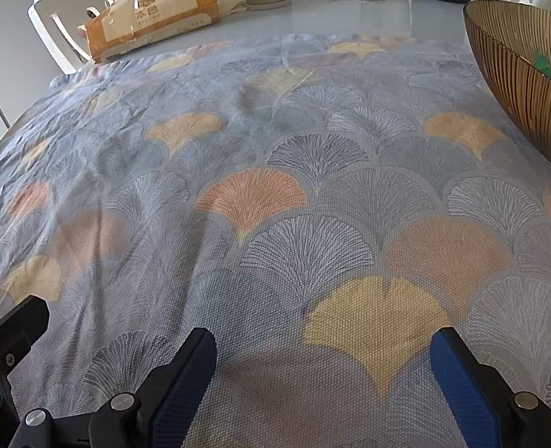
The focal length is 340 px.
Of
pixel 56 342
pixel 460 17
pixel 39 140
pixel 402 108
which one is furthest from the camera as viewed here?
pixel 460 17

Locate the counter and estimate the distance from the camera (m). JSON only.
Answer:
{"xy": [372, 6], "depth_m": 0.393}

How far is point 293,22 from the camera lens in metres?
0.35

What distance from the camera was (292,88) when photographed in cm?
23.6

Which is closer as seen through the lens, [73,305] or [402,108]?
[73,305]

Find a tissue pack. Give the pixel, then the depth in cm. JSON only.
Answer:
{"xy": [154, 17], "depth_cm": 36.4}

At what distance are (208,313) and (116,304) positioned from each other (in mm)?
47

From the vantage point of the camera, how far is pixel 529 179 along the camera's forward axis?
0.15 metres

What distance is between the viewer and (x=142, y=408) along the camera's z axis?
68mm

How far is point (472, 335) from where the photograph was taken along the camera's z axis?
10.6cm

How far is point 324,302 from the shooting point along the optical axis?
0.417 feet

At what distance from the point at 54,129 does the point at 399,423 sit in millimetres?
358

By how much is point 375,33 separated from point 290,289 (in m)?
0.30

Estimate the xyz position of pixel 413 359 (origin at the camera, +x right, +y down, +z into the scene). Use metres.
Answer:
(0.049, 0.049, 0.106)

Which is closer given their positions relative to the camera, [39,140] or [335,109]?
[335,109]

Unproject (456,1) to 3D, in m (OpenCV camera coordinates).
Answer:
(0.291, -0.390, 0.419)

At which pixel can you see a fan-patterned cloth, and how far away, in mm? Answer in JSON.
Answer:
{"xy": [317, 196], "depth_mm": 163}

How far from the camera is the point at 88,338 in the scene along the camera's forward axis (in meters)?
0.13

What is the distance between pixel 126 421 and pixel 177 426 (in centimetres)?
1.6

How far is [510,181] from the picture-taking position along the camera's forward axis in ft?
0.50
